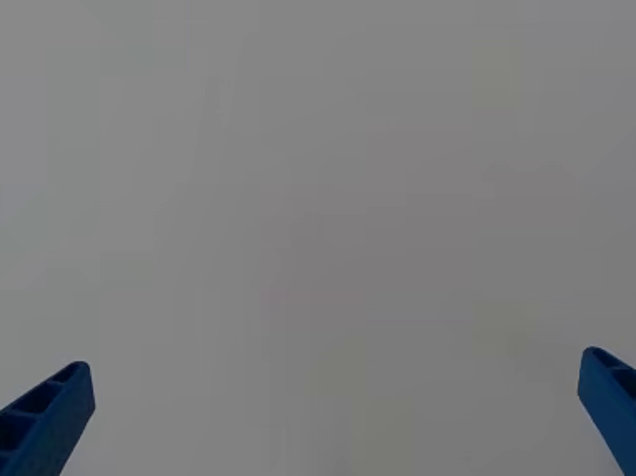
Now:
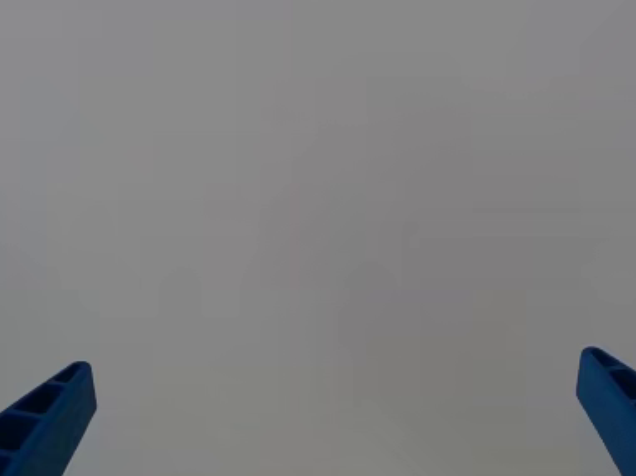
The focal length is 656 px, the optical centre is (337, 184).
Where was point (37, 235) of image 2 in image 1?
out of view
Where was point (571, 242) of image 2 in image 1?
out of view
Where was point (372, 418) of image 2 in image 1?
out of view
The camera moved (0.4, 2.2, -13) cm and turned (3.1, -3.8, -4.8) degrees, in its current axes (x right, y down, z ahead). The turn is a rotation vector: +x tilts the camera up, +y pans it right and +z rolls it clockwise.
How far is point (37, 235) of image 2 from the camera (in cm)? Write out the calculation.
In image 1: out of view, so can't triangulate
Estimated depth ≈ 45.9 cm
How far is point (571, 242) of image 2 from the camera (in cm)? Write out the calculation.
In image 1: out of view, so can't triangulate
Estimated depth ≈ 27.2 cm
